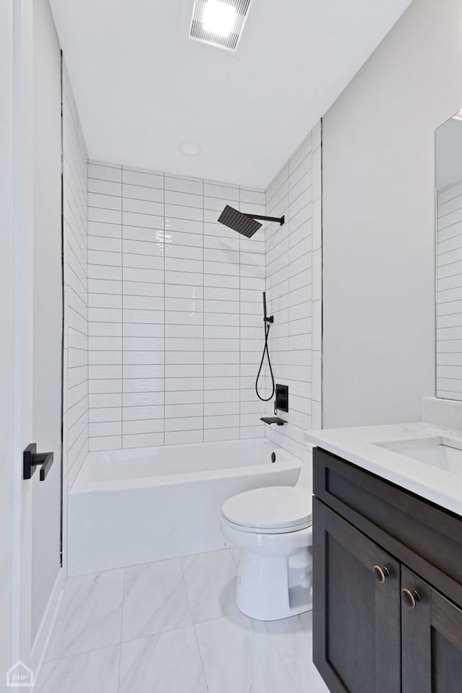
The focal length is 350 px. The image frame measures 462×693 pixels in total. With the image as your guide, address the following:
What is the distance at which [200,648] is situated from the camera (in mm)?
1364

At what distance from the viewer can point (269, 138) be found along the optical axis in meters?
2.31

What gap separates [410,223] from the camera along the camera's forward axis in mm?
1454

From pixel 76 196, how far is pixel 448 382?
2.19 metres

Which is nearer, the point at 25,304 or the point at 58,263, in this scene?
the point at 25,304

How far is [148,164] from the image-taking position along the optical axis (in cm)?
267

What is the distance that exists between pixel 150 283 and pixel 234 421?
1.36 metres

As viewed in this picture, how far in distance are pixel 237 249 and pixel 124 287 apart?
39.8 inches

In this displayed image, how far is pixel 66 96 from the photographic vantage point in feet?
5.89

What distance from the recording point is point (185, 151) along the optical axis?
247cm

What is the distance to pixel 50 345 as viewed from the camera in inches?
58.5

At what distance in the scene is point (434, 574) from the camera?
701 mm

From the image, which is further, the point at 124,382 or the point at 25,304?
the point at 124,382

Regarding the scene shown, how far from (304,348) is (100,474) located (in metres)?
1.71

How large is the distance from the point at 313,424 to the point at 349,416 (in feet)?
1.25

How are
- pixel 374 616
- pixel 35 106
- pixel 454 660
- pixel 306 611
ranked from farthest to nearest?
pixel 306 611
pixel 35 106
pixel 374 616
pixel 454 660

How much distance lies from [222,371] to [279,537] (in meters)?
1.60

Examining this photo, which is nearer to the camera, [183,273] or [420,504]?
[420,504]

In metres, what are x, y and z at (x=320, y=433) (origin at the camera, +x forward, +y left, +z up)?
(1.15, -0.30, -0.29)

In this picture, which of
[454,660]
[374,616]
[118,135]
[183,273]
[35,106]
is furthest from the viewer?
[183,273]

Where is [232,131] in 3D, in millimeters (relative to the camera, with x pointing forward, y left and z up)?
(2240, -12, 1394)

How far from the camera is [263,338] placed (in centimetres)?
303

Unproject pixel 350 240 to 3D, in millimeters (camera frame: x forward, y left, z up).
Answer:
(1849, -640, 570)
